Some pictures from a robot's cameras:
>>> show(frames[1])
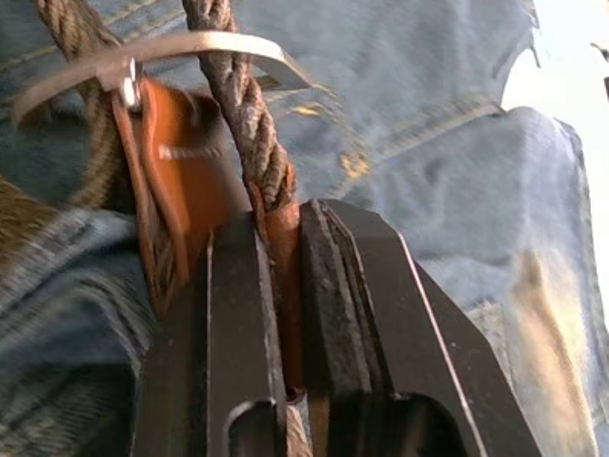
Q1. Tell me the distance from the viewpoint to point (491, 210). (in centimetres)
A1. 26.9 centimeters

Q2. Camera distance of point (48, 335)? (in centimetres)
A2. 9.2 centimeters

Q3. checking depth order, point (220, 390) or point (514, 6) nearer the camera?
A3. Point (220, 390)

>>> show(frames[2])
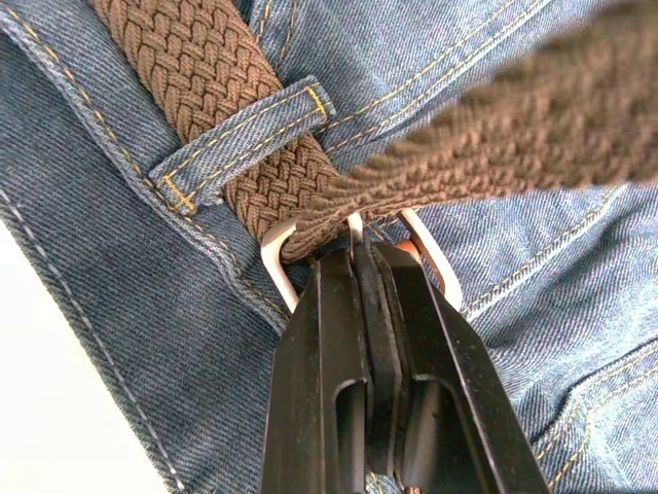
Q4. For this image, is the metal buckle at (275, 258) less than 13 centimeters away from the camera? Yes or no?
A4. Yes

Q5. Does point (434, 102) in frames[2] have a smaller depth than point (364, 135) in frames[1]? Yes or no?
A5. Yes

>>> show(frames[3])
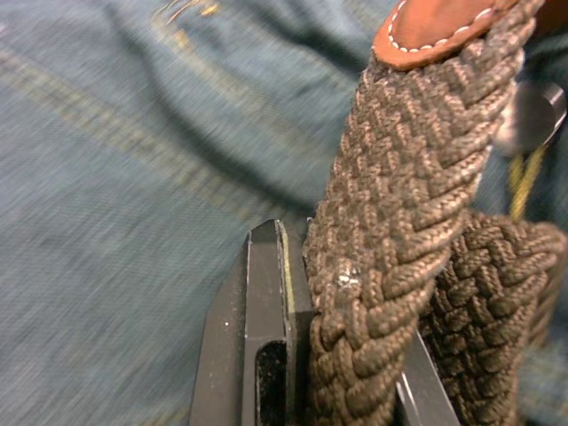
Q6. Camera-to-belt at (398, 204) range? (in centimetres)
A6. 5.2 centimeters

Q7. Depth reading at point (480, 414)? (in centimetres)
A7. 6.2 centimeters

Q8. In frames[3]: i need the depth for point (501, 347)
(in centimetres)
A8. 6.1 centimeters

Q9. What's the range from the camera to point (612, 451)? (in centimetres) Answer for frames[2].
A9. 12.7 centimeters

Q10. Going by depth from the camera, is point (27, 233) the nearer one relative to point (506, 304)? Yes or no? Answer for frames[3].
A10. No

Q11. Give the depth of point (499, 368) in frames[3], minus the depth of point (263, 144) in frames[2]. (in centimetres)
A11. -3.8 centimeters

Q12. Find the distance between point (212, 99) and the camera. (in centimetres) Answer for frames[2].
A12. 9.5 centimeters

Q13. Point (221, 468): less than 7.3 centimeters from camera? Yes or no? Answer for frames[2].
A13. No

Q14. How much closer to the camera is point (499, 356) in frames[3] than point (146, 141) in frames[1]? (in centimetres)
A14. 2.8 centimeters

